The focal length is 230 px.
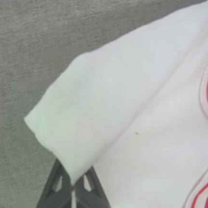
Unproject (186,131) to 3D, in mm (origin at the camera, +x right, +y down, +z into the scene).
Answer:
(54, 18, 162)

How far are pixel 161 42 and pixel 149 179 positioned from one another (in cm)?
8.7

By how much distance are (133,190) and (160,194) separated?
20 millimetres

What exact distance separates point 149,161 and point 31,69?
0.346 feet

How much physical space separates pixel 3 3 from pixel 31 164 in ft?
0.398

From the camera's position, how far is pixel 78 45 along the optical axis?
0.173 meters

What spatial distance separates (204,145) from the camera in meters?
0.164

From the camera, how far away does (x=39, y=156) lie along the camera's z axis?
0.561 feet

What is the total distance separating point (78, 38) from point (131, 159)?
0.093 m

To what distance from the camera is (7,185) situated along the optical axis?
0.559 feet

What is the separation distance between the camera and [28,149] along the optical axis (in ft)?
0.560

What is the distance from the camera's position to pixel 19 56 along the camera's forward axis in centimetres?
17.1

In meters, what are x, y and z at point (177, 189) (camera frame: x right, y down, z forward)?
(0.050, 0.058, 0.163)

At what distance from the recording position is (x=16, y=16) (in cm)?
17.1

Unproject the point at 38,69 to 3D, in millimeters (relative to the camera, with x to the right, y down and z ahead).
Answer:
(-48, -25, 171)

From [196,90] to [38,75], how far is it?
0.109 m

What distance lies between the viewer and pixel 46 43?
0.564 feet

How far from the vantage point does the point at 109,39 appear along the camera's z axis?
174mm
